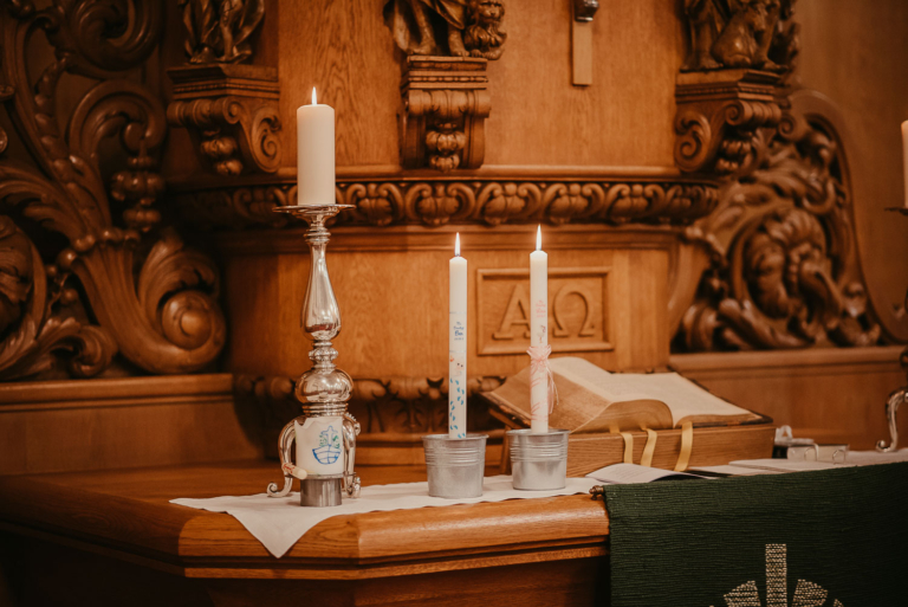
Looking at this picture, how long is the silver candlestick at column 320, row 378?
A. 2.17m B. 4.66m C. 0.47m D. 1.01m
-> C
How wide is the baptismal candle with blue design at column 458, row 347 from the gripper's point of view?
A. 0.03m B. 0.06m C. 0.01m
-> A
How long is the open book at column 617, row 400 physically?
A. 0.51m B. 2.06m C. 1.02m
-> A
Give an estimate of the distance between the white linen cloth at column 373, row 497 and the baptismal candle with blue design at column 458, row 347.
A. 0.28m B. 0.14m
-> A
